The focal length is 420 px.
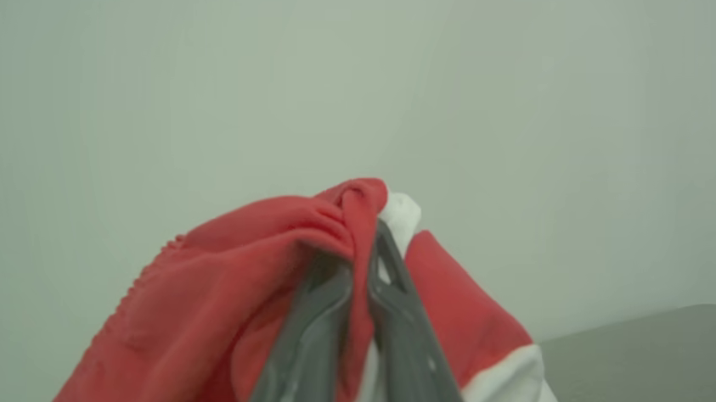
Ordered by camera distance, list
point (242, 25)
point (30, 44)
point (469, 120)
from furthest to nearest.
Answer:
point (469, 120)
point (242, 25)
point (30, 44)

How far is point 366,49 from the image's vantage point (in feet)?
2.029

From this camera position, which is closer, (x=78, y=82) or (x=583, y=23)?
(x=78, y=82)

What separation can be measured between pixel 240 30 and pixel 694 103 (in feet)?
3.022

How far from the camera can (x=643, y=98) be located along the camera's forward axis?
2.872 feet

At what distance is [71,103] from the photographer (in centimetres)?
46.1

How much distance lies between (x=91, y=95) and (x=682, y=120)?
1.139 metres

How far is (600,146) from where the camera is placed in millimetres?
835

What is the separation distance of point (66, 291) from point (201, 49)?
0.337 m

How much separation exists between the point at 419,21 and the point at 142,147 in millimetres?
443

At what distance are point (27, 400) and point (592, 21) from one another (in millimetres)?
1080

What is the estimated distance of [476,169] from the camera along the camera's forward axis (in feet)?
2.385

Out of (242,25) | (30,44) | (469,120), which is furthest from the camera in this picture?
(469,120)

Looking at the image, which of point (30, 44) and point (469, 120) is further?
point (469, 120)

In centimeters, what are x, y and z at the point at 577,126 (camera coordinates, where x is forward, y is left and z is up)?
(80.7, -42.7, 14.5)

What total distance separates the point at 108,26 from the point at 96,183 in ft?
0.597

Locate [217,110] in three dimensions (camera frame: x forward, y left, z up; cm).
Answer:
(53.7, 18.1, 11.7)

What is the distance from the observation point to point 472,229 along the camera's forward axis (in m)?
0.699

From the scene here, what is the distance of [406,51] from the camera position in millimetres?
646

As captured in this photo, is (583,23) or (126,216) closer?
(126,216)

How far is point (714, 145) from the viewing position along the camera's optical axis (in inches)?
35.00

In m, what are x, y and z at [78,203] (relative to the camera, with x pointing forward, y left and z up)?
(0.474, 0.328, -0.003)

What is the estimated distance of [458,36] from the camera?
2.236 ft
